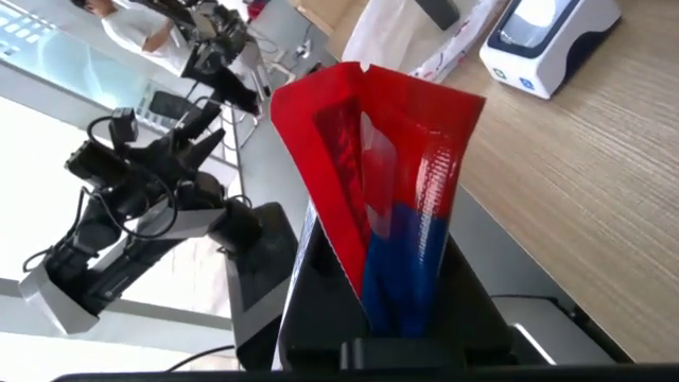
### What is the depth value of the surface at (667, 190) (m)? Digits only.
0.284

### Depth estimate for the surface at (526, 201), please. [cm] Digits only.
37.0

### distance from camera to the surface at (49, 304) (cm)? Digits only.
55.0

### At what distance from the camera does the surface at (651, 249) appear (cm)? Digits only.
27.6

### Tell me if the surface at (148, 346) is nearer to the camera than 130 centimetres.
No.

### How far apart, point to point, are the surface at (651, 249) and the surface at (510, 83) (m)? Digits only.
0.238

